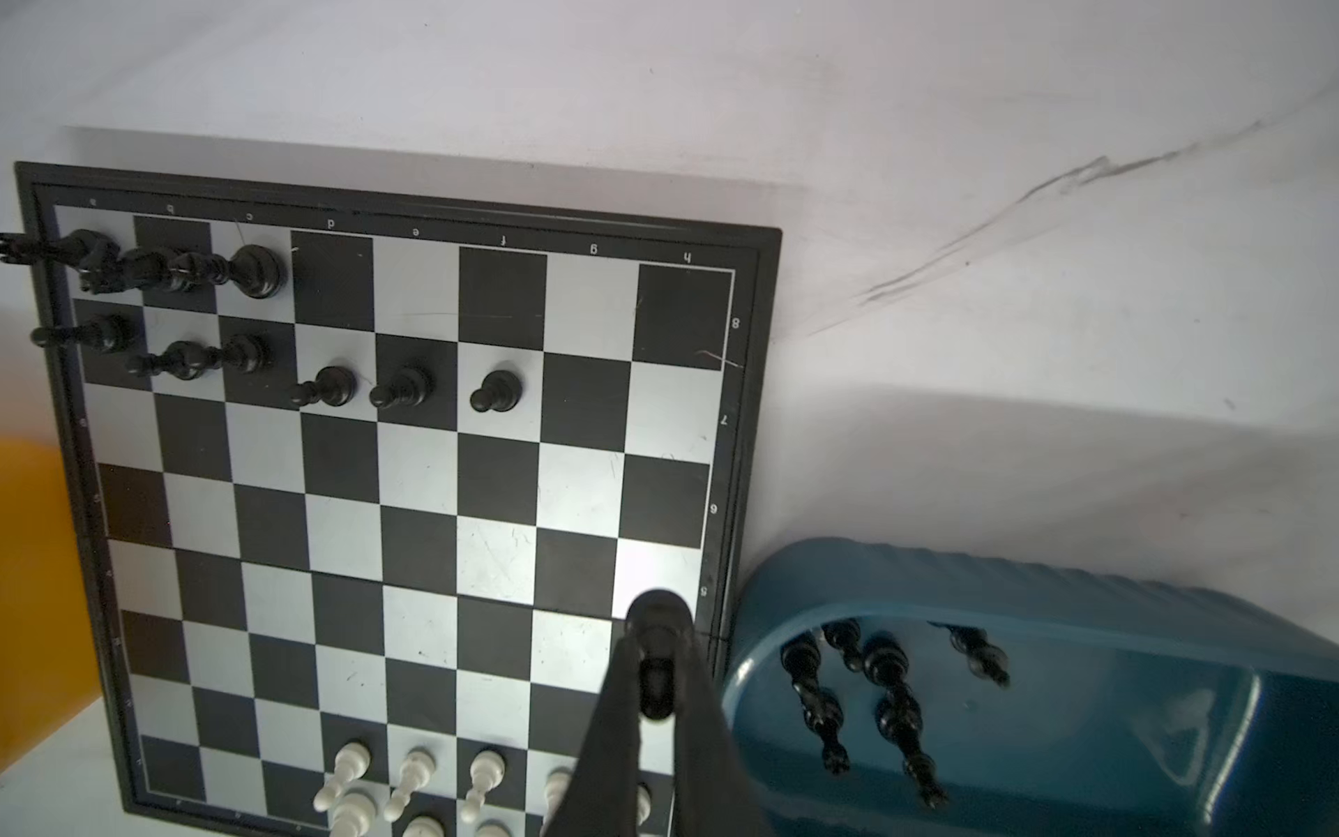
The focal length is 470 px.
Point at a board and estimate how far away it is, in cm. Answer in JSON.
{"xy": [365, 573], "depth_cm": 21.5}
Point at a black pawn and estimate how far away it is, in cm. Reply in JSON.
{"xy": [332, 388], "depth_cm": 19.0}
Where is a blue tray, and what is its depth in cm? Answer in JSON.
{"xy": [1164, 722], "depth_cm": 20.9}
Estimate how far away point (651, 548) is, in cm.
19.9
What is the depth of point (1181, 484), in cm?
19.1
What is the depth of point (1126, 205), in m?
0.17
